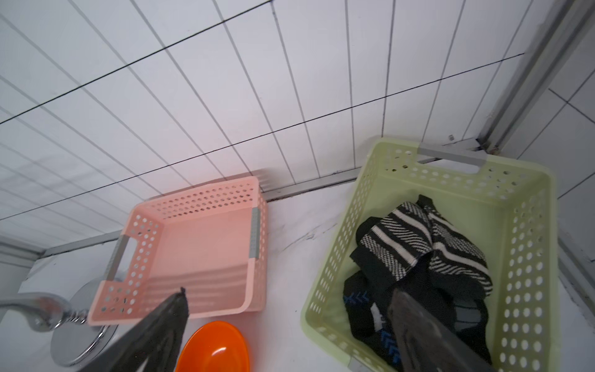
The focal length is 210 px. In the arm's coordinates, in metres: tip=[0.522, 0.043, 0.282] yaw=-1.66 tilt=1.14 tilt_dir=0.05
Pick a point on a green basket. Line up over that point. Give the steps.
Green basket: pixel (499, 203)
Spot straight below the gripper: (339, 338)
Offset right in the picture ~ 0.253 m
Offset up in the picture ~ 0.156 m
Picture right, in the arm's axes = (cos(yaw), sin(yaw)) = (cos(-1.66), sin(-1.66)) = (-0.089, -0.996)
Picture up, in the arm's axes = (-sin(yaw), cos(yaw)) = (0.996, -0.089)
Move = offset right * picture right + offset up * picture up = 0.253 * (-0.089, -0.996) + 0.156 * (0.996, -0.089) = (0.133, -0.266) m
New position = tip + move = (0.522, 0.043) + (0.133, -0.266) = (0.655, -0.223) m
Distance to move = sqrt(0.133**2 + (-0.266)**2) = 0.297 m
Lined up before the move (within 0.02 m)? 0.297 >= 0.02, so no
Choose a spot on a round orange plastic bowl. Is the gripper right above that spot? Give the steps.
Round orange plastic bowl: pixel (215, 349)
Spot straight below the gripper: (339, 338)
Offset right in the picture ~ -0.188 m
Offset up in the picture ~ -0.011 m
Picture right, in the arm's axes = (cos(yaw), sin(yaw)) = (cos(-1.66), sin(-1.66)) = (-0.089, -0.996)
Picture up, in the arm's axes = (-sin(yaw), cos(yaw)) = (0.996, -0.089)
Move = offset right * picture right + offset up * picture up = -0.188 * (-0.089, -0.996) + (-0.011) * (0.996, -0.089) = (0.006, 0.188) m
New position = tip + move = (0.522, 0.043) + (0.006, 0.188) = (0.528, 0.231) m
Distance to move = sqrt(0.006**2 + 0.188**2) = 0.188 m
Lined up (within 0.02 m)? 0.188 >= 0.02, so no
